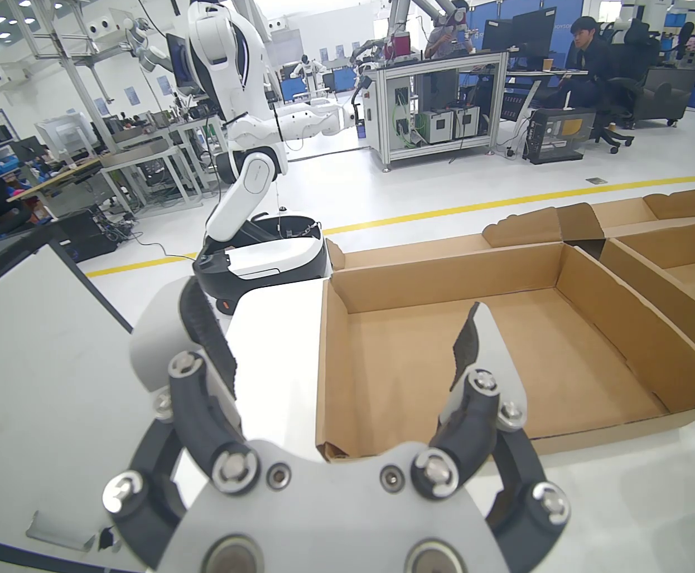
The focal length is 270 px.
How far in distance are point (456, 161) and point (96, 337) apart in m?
3.17

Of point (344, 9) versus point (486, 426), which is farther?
point (344, 9)

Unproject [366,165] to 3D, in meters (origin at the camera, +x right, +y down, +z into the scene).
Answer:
(0.215, -1.387, 3.080)

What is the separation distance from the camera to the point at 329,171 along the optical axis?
3.12 meters

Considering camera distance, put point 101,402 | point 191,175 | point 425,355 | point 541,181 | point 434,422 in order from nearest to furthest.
point 434,422 < point 425,355 < point 101,402 < point 541,181 < point 191,175

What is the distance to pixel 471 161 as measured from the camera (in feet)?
9.00

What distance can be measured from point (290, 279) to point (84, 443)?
1016mm

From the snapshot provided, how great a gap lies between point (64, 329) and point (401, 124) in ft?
10.37

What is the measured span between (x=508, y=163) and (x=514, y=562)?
127.82 inches

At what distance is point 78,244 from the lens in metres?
2.42

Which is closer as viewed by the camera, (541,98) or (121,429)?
(121,429)

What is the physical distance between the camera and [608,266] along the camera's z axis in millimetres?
340

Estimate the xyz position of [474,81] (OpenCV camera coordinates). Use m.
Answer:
(1.540, -2.481, 3.181)

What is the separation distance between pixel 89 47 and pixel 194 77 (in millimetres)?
4080

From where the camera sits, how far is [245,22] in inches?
36.13

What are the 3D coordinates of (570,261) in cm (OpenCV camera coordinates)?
(28.8, -3.3, 34.4)

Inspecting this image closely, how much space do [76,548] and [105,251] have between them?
314.3 cm

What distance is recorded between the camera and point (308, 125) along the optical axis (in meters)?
0.95

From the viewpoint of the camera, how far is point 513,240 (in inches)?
20.18

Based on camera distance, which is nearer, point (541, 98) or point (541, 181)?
point (541, 181)

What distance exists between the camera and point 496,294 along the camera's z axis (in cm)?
37.3

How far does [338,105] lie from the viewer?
0.98m

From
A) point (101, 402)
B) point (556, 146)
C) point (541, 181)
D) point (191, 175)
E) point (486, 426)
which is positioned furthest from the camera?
point (191, 175)
